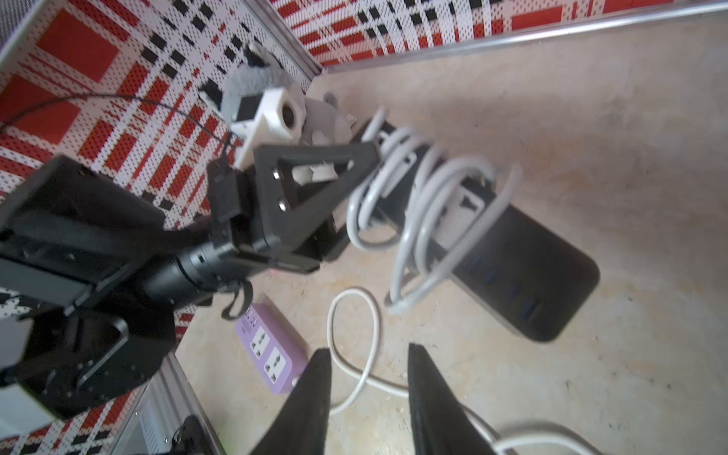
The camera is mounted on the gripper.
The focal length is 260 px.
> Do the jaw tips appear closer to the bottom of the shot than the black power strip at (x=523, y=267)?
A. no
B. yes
B
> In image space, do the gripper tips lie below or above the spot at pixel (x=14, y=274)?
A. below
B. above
A
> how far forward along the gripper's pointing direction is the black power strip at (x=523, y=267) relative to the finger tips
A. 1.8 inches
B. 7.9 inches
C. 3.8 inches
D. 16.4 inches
A
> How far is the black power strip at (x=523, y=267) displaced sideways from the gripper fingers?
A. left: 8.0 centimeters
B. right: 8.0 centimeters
B
